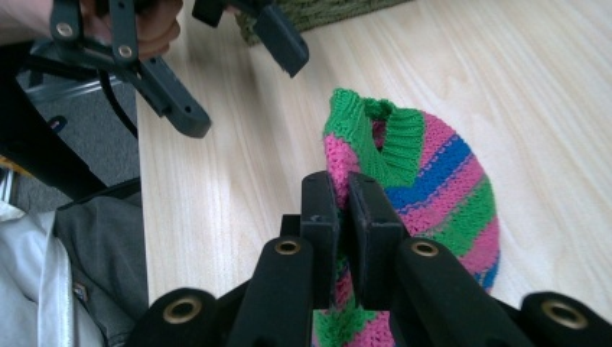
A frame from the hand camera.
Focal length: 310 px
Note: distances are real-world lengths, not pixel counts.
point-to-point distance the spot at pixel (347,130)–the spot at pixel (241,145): 128mm
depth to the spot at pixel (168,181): 234mm
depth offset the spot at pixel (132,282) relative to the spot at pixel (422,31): 41mm
